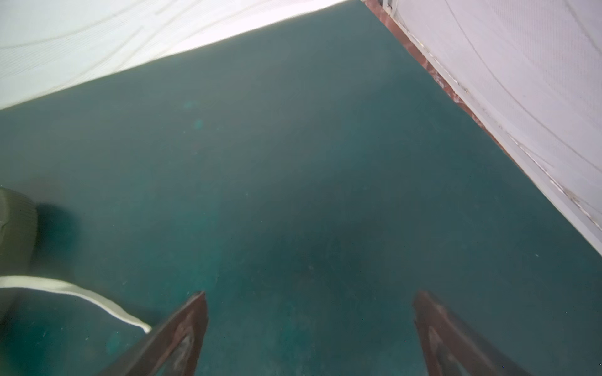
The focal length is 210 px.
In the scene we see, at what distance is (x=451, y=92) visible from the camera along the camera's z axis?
273 mm

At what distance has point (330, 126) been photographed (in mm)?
262

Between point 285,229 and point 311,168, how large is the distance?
0.071 metres

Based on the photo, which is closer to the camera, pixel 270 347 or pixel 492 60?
pixel 270 347

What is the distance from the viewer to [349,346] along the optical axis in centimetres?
16.1

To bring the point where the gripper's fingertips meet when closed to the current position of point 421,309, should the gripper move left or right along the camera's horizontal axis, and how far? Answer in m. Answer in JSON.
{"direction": "right", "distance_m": 0.049}

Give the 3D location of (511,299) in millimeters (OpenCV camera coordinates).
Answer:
(161, 82, 163)

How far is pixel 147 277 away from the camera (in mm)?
202

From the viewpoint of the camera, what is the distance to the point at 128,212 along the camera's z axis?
0.236 m

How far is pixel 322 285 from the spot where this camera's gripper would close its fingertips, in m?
0.093

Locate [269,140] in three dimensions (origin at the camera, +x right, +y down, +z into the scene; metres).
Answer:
(-0.042, -0.053, 0.262)

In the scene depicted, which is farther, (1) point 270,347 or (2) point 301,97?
(2) point 301,97

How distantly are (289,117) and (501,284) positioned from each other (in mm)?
260

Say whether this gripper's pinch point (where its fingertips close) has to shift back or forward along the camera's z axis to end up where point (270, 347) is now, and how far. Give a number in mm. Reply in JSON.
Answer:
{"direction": "forward", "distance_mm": 72}

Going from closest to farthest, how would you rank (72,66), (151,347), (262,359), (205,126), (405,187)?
(151,347) → (262,359) → (405,187) → (205,126) → (72,66)

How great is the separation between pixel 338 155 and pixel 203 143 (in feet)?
0.564

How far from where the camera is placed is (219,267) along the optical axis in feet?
0.653

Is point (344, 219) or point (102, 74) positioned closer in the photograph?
point (344, 219)

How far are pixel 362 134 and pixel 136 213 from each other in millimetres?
272

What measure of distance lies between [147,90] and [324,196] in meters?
0.329

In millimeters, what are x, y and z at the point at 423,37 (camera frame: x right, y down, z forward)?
(177, -203, 310)

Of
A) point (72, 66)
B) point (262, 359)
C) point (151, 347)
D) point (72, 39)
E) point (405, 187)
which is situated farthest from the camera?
point (72, 66)

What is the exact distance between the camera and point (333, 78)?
0.993 feet

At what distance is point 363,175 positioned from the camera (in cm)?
22.7

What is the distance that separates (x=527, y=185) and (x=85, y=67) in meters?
0.632

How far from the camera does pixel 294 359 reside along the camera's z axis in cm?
16.1

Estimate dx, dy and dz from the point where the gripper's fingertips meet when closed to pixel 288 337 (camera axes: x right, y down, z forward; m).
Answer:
(-0.017, 0.062, 0.073)
